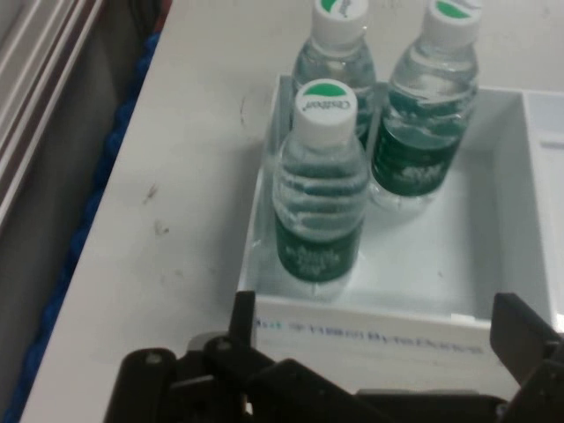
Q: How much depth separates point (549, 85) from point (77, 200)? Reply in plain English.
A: Estimated 14 inches.
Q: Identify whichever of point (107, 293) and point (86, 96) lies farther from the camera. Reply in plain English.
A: Looks like point (86, 96).
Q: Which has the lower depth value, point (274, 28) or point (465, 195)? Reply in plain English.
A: Pretty sure it's point (465, 195).
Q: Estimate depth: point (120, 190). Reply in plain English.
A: 19 inches from the camera.
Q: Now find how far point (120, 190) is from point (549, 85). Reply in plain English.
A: Roughly 17 inches in a straight line.
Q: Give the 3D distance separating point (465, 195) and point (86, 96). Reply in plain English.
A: Looks like 26 inches.
